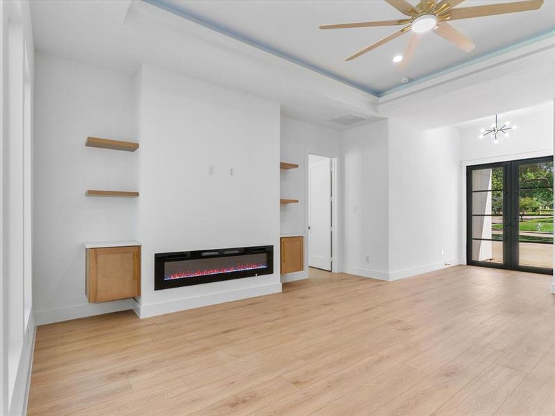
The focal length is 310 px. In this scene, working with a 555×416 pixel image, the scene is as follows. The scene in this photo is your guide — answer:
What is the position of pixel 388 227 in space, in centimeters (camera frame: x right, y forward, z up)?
(194, 549, -35)

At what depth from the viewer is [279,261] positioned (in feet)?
15.8

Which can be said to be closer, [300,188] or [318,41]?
[318,41]

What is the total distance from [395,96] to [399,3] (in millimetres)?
2934

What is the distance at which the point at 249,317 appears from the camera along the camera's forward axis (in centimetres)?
354

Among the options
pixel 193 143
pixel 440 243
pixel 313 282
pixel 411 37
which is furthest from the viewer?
pixel 440 243

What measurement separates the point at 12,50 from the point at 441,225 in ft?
23.6

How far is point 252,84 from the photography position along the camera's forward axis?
4.13 m

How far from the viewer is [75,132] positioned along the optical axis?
11.6 feet

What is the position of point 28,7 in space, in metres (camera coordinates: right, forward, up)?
(-1.98, 2.49, 1.59)

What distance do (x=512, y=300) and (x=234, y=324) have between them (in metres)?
3.72

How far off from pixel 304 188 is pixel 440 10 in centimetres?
354

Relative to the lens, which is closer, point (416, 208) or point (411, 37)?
point (411, 37)

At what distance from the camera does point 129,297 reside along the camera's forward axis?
3.56 meters

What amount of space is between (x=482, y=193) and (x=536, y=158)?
46.9 inches

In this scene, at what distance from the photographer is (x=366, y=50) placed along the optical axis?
2932 mm

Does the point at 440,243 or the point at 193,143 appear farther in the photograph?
the point at 440,243

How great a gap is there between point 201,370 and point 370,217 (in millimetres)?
4226

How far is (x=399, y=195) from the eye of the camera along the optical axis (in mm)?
5758

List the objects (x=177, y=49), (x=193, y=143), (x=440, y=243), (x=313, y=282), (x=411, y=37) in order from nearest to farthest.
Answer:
(x=411, y=37), (x=177, y=49), (x=193, y=143), (x=313, y=282), (x=440, y=243)

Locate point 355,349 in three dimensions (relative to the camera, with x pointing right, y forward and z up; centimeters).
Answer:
(67, 271, -122)

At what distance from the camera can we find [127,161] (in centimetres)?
383

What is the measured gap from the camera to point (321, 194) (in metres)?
6.53
